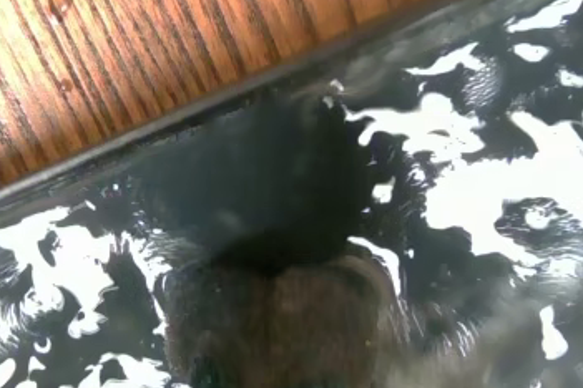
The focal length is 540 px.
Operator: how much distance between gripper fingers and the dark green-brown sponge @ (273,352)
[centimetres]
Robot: 2.1 centimetres.
